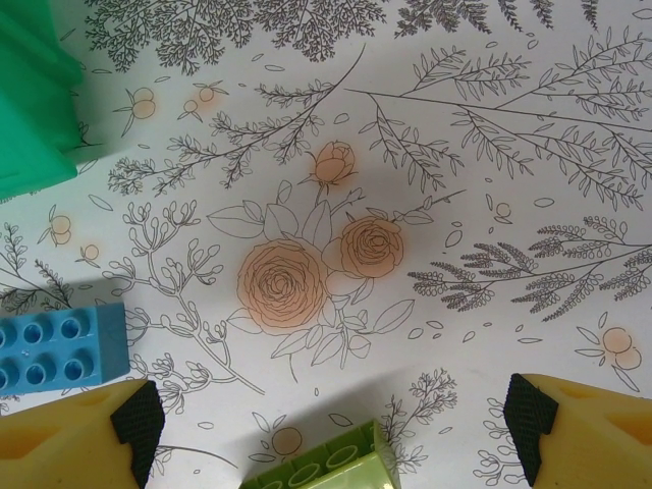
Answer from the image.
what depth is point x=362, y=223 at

Approx. 6.7 inches

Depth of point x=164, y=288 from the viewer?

Approx. 6.9 inches

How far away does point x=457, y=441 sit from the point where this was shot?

Approx. 6.2 inches

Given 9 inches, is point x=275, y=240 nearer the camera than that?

Yes

